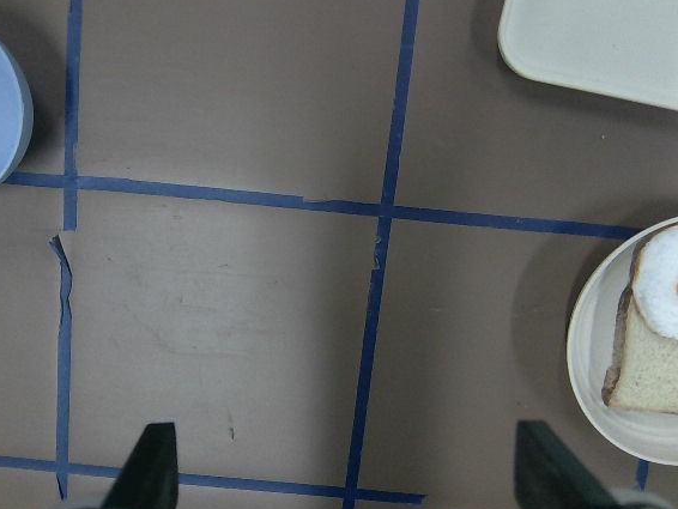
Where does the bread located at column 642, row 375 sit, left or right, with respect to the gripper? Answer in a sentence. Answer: The bread located at column 642, row 375 lies to the gripper's right.
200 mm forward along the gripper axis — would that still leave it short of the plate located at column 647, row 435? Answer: Yep.
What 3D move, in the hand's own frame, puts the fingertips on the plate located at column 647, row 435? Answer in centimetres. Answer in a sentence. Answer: Shift 26.3 cm to the right, 13.1 cm down and 26.9 cm forward.
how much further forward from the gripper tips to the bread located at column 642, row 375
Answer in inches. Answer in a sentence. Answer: Depth-wise, along the approach, the bread located at column 642, row 375 lies in front of the fingers by 10.2 in.
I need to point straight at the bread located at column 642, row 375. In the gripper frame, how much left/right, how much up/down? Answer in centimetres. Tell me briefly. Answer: It's 25.0 cm to the right and 7.8 cm down.
